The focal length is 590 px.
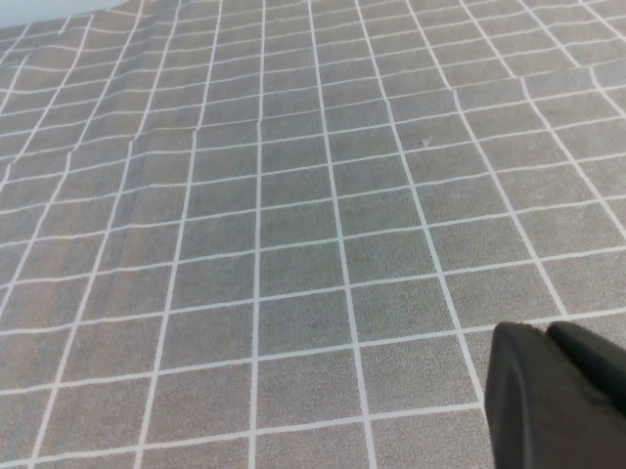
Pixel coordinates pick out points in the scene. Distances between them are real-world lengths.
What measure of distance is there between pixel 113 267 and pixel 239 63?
264mm

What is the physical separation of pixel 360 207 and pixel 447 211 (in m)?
0.051

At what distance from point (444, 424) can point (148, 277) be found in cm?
17.7

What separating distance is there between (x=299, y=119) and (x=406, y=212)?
13.7cm

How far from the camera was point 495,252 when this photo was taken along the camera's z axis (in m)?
0.313

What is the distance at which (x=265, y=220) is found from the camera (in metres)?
0.356

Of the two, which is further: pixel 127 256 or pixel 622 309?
pixel 127 256

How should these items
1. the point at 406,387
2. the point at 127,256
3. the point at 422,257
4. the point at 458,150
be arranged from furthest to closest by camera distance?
1. the point at 458,150
2. the point at 127,256
3. the point at 422,257
4. the point at 406,387

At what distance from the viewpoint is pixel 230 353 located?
0.283 m

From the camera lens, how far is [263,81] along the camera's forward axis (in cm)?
49.7

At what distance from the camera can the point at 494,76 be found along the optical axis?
1.496ft

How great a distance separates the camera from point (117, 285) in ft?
1.078

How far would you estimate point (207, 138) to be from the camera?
0.437 meters

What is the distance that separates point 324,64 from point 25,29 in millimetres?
373

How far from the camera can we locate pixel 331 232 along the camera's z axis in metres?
0.341

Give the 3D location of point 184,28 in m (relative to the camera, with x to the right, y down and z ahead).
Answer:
(-0.127, -0.222, 0.605)

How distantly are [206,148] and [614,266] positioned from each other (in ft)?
0.892

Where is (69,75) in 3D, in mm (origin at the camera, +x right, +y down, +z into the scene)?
(-222, -160, 554)

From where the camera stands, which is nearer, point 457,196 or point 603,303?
point 603,303

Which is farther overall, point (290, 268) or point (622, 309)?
point (290, 268)

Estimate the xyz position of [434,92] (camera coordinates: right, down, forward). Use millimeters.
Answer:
(94, -117, 447)

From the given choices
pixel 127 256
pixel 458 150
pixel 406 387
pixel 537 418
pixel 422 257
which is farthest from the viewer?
pixel 458 150

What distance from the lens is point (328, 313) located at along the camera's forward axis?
295 mm
